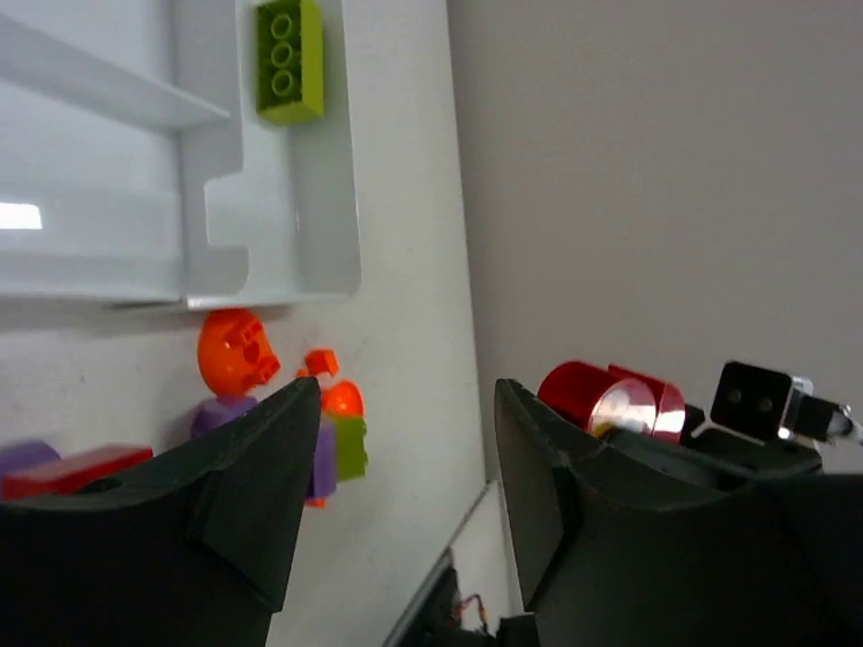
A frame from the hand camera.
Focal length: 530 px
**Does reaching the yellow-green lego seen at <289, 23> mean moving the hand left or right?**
Left.

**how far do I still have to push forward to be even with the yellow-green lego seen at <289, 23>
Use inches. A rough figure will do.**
9 in.

